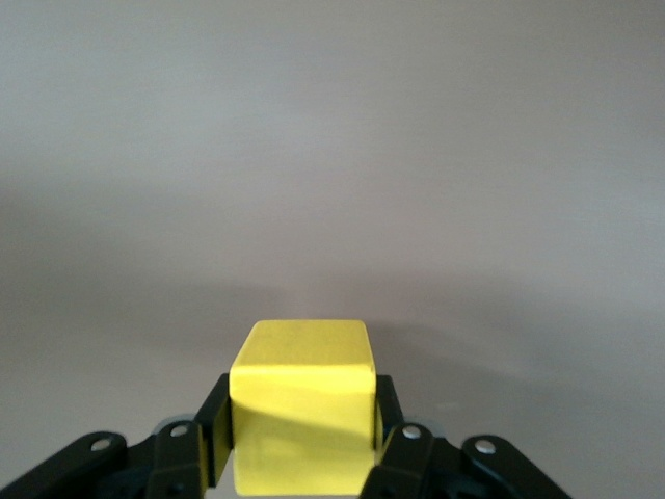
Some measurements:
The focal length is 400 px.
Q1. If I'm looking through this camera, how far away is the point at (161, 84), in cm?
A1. ~26.1 cm

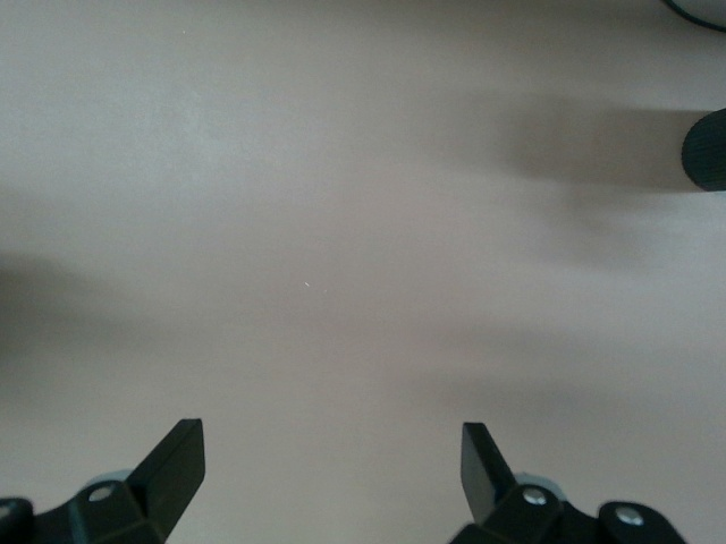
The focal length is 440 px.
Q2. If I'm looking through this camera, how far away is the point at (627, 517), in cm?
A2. ~9.4 cm

